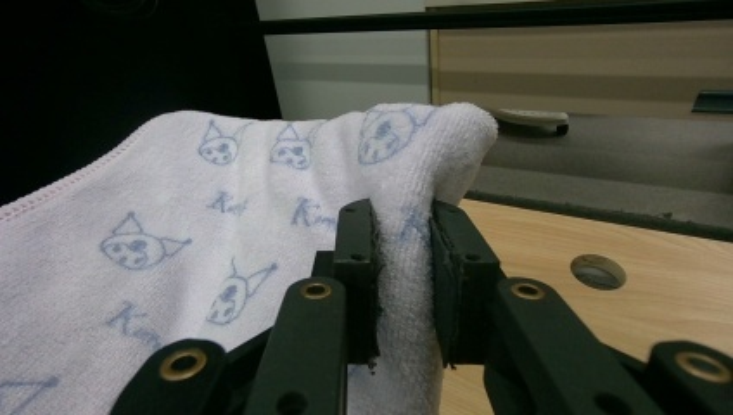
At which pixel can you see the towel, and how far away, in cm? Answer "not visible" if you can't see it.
column 199, row 234, 12.5 cm

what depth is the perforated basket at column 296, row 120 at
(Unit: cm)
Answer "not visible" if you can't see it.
not visible

